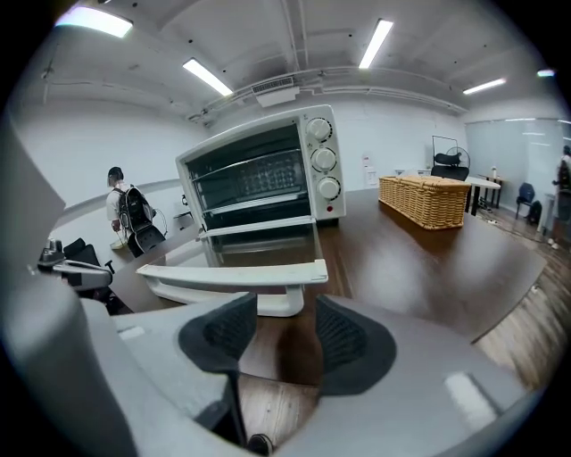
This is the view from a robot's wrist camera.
viewer distance to the point at (370, 186) - 321.6 centimeters
camera range to the handle at pixel (233, 275) - 12.4 centimeters
distance the handle at pixel (233, 275) to the point at (370, 186) - 404.3 centimeters
depth to the point at (204, 114) - 256.5 centimeters
